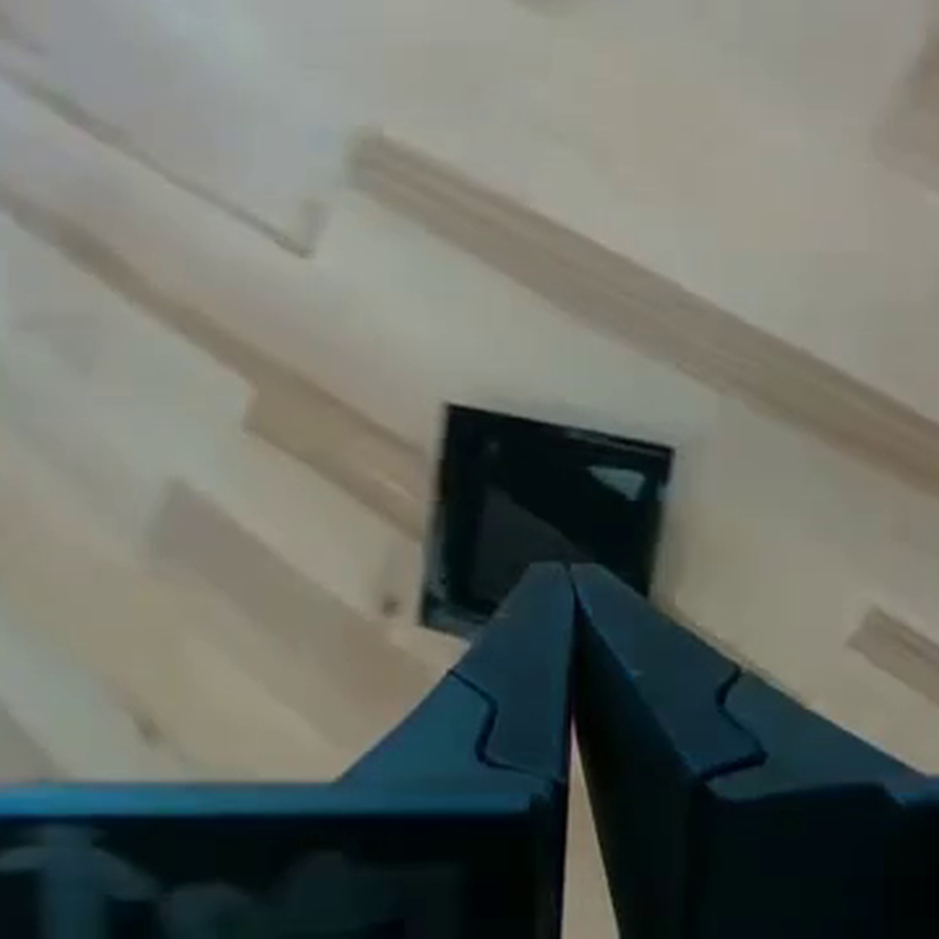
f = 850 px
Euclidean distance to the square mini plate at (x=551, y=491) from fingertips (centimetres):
11.8
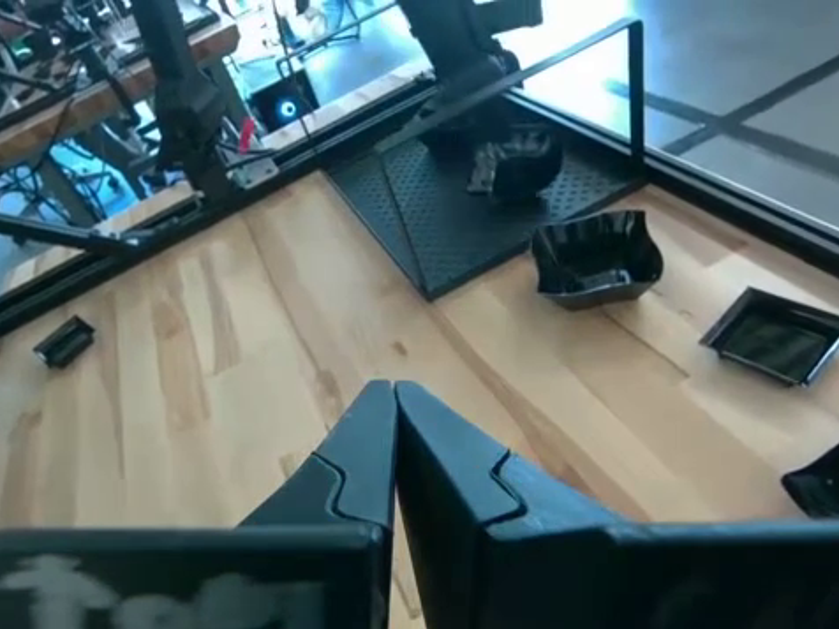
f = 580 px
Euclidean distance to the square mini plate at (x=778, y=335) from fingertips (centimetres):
36.9
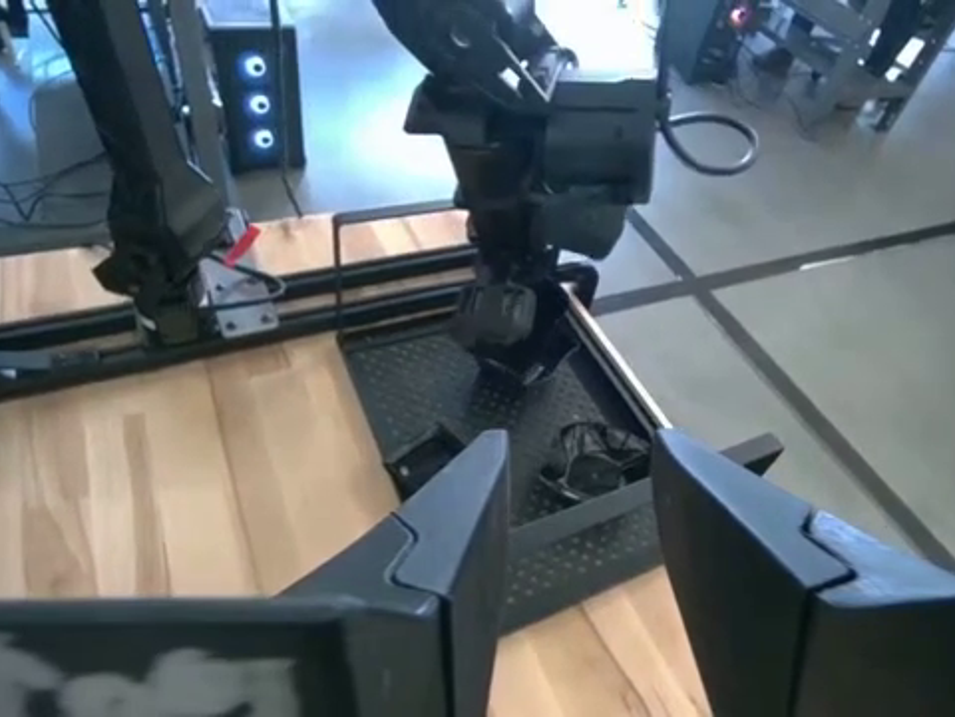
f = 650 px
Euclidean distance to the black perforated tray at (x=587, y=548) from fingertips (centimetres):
44.9
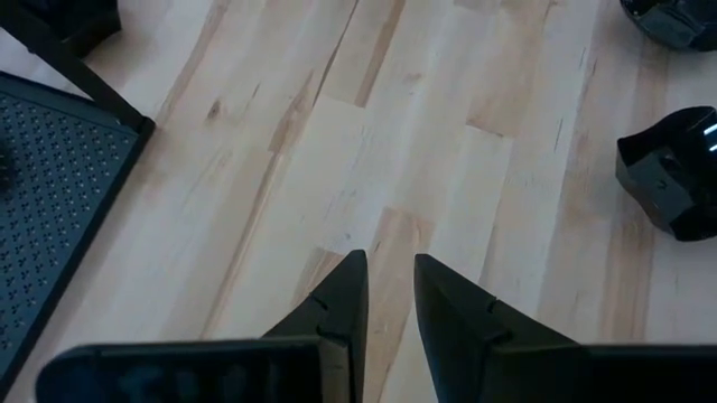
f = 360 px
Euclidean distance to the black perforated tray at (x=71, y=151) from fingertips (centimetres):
33.9
